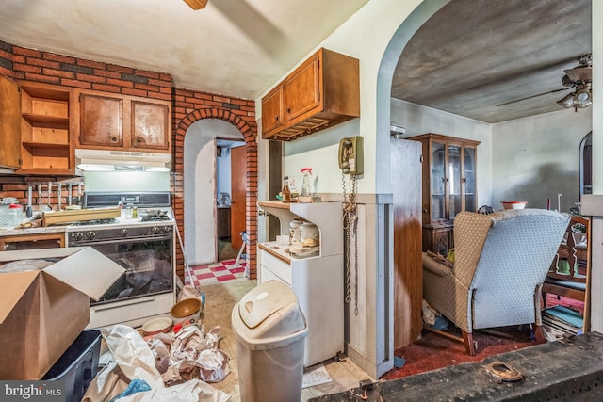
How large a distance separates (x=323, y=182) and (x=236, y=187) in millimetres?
3233

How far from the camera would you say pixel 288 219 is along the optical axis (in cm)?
257

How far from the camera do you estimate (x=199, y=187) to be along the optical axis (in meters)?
4.22

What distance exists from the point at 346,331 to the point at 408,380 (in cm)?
136

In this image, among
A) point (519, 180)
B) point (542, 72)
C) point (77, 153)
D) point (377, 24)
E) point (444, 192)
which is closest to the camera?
point (377, 24)

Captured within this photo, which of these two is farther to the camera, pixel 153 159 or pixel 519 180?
pixel 519 180

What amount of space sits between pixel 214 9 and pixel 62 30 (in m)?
1.35

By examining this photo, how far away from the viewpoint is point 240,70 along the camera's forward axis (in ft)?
9.04

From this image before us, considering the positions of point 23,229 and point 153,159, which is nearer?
point 23,229

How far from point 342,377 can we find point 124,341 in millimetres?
1419

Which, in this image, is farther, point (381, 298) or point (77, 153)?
point (77, 153)

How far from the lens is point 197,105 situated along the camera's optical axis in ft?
10.8

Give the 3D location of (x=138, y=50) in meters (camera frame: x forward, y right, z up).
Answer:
(2.39, -1.50, 1.39)

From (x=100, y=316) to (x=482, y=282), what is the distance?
307cm

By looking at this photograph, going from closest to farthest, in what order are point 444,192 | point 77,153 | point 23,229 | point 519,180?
point 23,229
point 77,153
point 444,192
point 519,180

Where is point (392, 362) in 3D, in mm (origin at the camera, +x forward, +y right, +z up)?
(1773, 622, -1109)

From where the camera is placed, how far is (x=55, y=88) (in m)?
2.38

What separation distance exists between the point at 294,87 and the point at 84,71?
2.21 metres

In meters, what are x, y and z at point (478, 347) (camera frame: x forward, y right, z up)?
(2.03, 1.38, -1.15)

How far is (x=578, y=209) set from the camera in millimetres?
3695

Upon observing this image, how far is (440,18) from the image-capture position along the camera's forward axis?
2004 mm

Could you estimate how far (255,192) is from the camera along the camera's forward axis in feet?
12.0

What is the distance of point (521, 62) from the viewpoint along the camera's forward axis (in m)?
2.71
